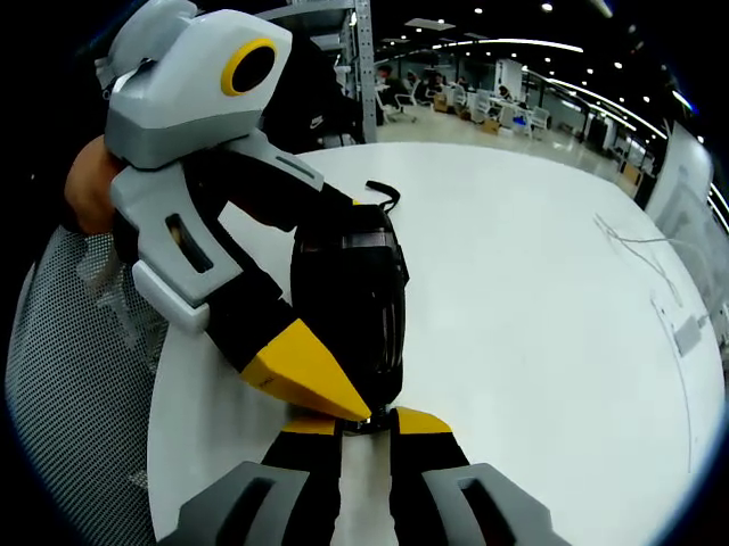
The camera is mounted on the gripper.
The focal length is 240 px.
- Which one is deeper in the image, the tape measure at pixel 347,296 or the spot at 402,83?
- the spot at 402,83
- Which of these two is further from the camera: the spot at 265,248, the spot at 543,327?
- the spot at 265,248
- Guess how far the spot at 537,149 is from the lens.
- ~246.9 centimeters
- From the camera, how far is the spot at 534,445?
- ~9.9 centimeters
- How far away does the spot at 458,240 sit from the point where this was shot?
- ~21.2 centimeters
